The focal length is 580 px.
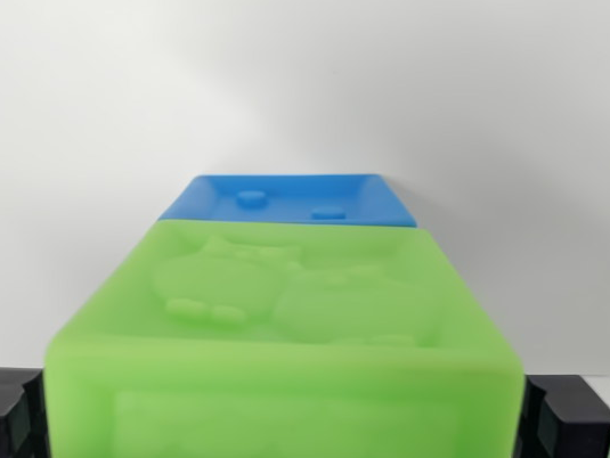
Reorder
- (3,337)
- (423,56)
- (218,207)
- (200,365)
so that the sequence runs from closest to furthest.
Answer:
(200,365) < (218,207) < (423,56) < (3,337)

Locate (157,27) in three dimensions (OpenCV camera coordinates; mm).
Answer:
(-40, -54, 157)

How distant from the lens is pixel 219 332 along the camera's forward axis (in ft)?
0.259

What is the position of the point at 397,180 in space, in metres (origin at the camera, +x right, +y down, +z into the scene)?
(0.027, -0.014, 0.169)

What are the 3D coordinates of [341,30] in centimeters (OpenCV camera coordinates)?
(1.0, -5.4, 15.8)

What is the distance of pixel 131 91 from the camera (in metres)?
0.161

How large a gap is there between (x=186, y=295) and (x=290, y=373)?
0.86 inches

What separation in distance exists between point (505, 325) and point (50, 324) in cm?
14.1

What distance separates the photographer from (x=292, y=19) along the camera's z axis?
0.157 meters

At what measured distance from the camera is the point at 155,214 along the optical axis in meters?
0.170

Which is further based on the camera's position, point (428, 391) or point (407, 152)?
point (407, 152)

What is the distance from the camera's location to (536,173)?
0.169m

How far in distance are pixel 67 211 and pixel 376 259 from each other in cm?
10.8

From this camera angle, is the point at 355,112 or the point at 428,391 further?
the point at 355,112

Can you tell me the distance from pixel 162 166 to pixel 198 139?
0.013 metres

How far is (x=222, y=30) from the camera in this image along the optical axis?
0.157 m

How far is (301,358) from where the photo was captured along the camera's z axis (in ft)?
0.238

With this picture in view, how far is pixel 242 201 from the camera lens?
14.5cm

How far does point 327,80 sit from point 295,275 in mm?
85

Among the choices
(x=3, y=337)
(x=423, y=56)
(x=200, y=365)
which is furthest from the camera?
(x=3, y=337)

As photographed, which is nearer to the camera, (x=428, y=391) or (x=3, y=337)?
(x=428, y=391)

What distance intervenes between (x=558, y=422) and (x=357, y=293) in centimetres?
4.1

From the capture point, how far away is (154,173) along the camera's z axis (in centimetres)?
16.7
